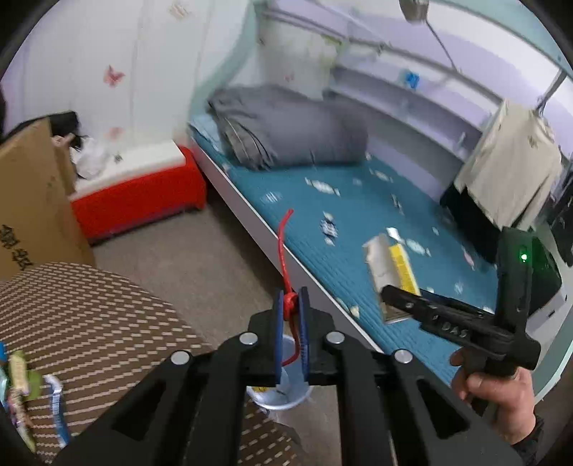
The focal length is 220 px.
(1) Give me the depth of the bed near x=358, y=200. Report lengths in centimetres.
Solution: I'd estimate 101.1 cm.
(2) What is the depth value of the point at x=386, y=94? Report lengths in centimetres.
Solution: Maybe 124.9 cm.
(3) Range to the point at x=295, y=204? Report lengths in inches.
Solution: Roughly 34.4 in from the viewpoint.
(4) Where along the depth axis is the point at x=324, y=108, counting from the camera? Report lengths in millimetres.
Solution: I'd say 1093 mm.
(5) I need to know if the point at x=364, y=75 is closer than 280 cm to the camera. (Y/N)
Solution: Y
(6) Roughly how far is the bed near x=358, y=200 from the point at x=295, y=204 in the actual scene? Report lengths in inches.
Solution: 13.4 in or so.
